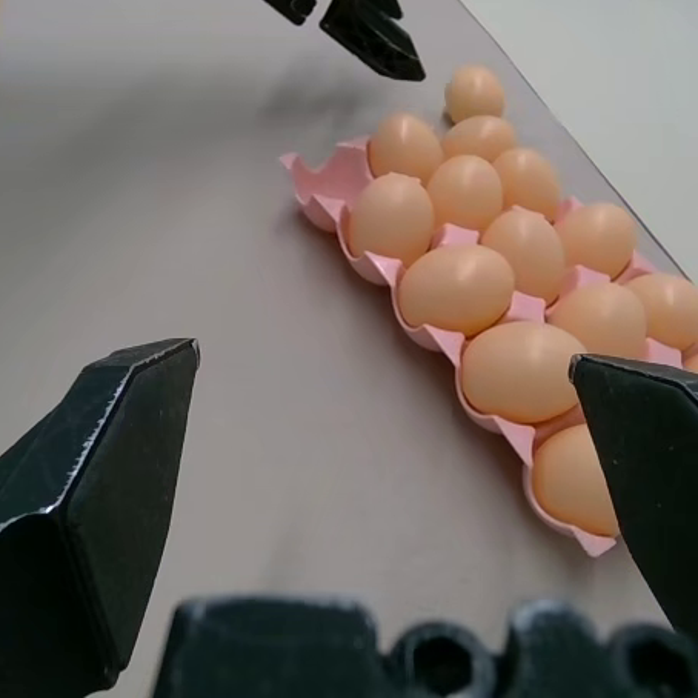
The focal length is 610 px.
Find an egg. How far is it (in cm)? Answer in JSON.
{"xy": [457, 289], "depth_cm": 25.8}
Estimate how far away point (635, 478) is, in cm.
8.3
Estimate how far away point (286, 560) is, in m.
0.203
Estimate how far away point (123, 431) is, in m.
0.069
